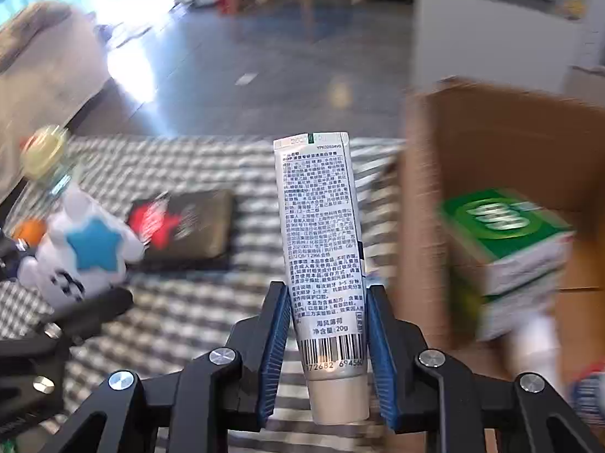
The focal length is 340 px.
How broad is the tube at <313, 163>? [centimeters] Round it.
3 cm, roughly.
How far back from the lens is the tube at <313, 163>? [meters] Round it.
About 0.13 m.
